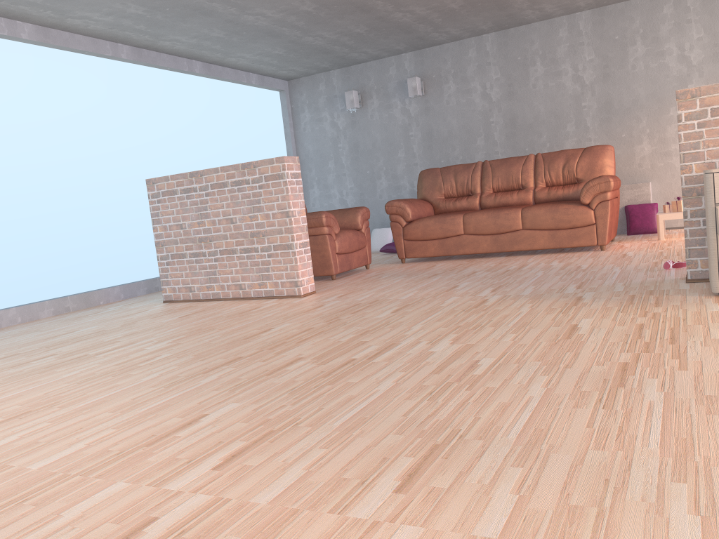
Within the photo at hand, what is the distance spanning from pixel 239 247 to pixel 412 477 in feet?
12.0

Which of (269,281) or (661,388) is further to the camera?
(269,281)

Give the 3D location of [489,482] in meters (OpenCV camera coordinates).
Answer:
(0.28, 0.47, 1.36)

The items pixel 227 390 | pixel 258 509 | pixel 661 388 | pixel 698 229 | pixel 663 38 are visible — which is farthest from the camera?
pixel 663 38

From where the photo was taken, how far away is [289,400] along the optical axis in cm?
213

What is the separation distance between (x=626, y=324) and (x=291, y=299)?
2.59 meters

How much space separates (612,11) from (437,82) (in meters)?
2.07

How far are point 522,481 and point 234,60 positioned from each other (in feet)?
22.3

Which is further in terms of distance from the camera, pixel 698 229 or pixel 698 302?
pixel 698 229

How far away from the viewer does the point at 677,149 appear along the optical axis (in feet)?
21.7

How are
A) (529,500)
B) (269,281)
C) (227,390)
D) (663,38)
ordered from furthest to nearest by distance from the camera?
(663,38) → (269,281) → (227,390) → (529,500)

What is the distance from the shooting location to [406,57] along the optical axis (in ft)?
25.7

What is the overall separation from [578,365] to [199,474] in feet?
4.30

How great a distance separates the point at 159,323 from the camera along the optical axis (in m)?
4.18

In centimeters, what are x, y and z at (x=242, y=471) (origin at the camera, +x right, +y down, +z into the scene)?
(-30, 51, 158)

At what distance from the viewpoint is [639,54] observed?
21.8 feet

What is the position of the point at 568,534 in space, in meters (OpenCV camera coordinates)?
(0.38, 0.48, 1.13)

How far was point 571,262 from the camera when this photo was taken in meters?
4.95

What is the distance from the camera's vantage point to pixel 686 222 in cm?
343

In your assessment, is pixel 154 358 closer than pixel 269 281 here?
Yes

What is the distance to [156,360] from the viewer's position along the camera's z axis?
3029 millimetres

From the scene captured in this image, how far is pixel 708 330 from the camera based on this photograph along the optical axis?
2.42 m

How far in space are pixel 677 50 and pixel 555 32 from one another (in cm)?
128
